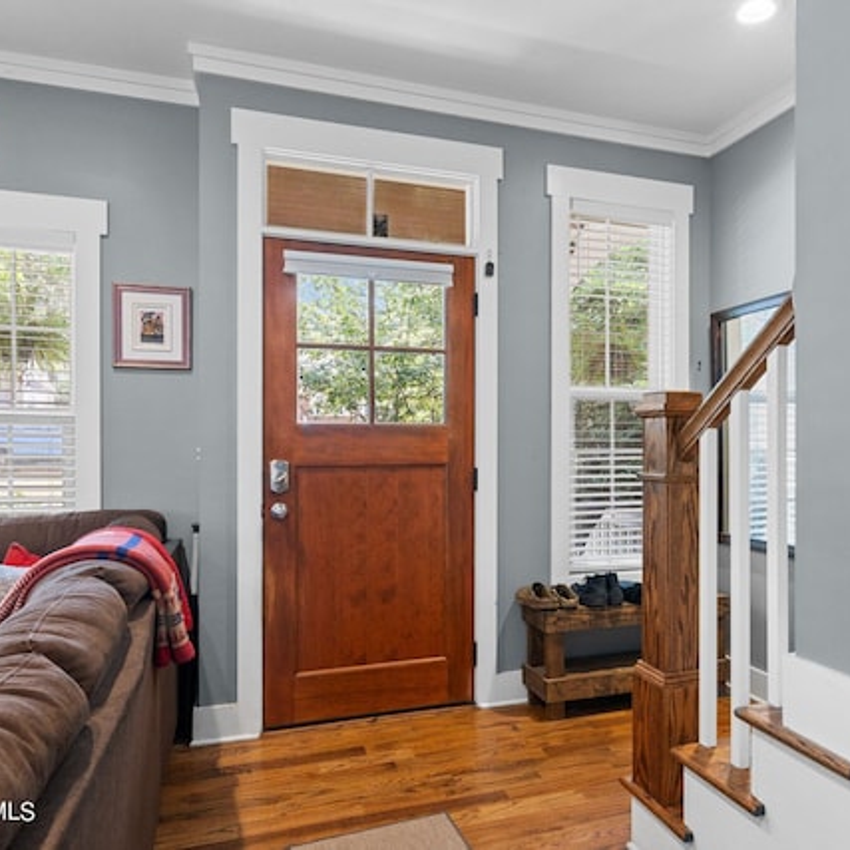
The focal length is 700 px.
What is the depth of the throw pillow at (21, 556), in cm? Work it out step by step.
Edge pixels: (8, 546), (38, 562)
Real span ≈ 11.8 cm
Span in the image = sqrt((38 - 8)^2 + (562 - 546)^2) = 34 px
Depth = focal length * real span / span in the image = 700 * 11.8 / 34 = 242.9 cm
